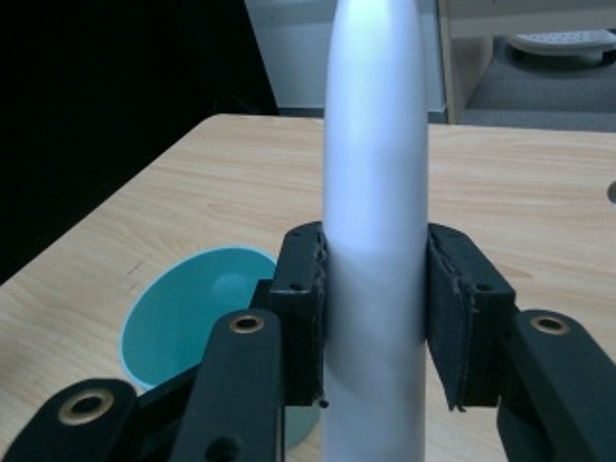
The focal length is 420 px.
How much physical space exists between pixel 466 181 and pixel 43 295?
1.387 feet

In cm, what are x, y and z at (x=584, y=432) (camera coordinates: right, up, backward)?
(3.2, -2.3, -4.6)

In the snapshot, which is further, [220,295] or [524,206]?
[524,206]

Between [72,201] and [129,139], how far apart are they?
0.225 metres

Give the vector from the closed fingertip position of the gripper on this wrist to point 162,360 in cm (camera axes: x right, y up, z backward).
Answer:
(-9.7, -6.6, -12.7)

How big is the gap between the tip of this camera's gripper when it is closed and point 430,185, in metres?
0.288

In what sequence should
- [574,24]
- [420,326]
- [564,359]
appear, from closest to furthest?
[564,359] → [420,326] → [574,24]

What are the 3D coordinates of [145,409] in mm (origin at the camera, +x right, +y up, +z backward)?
(-24, -27, -65)

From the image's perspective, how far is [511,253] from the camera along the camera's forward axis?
0.978ft

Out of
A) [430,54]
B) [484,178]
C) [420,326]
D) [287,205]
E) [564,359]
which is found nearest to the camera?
[564,359]

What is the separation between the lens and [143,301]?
23.1 cm

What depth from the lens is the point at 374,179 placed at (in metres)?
0.086

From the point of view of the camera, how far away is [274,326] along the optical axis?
6.9 cm

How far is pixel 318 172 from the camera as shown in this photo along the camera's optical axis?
44.8 centimetres

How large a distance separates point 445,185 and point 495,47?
1.744 m

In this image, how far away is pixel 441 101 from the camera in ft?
4.636

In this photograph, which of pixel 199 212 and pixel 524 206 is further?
pixel 199 212

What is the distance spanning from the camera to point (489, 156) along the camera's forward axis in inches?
15.14

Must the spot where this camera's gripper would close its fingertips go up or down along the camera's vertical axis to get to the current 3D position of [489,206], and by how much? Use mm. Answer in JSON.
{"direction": "up", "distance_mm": 26}

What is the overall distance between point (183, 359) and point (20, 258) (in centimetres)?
95.2

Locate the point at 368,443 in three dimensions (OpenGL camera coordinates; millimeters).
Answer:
(13, -46, -89)

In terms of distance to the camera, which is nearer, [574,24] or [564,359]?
[564,359]

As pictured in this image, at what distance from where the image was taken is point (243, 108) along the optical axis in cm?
145.3

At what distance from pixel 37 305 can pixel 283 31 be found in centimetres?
129.1

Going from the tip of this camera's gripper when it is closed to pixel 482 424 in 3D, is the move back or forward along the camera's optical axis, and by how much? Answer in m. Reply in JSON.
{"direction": "forward", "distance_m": 0.110}

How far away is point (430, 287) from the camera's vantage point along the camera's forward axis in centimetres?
9.0

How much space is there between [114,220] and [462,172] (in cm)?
38.4
